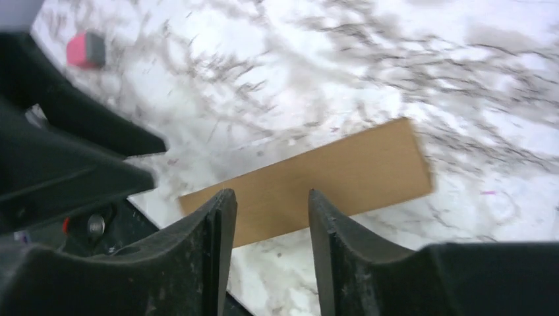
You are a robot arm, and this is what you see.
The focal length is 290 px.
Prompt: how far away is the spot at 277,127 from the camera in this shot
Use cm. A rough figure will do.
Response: 31 cm.

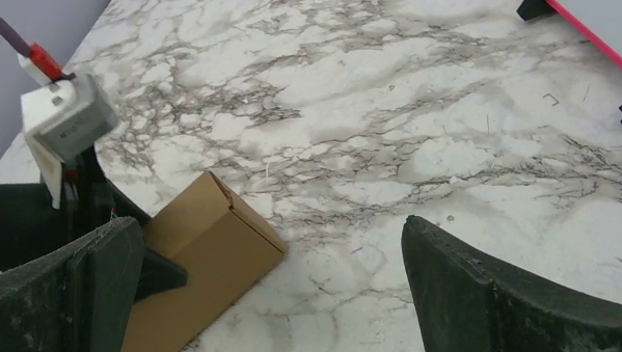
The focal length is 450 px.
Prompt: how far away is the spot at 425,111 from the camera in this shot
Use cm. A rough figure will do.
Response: 45 cm.

